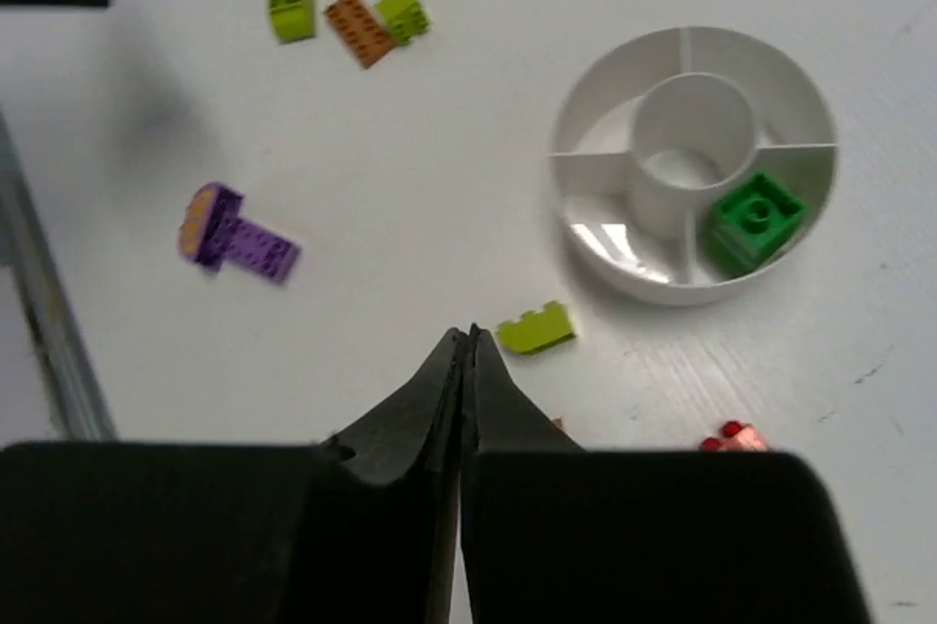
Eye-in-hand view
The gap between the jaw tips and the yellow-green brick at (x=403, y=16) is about 37 cm.
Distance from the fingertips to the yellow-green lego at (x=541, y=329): 23 cm.
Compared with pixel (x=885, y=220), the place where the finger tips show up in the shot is lower.
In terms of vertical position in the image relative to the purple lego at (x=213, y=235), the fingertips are further down.
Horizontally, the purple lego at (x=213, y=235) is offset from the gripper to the left.
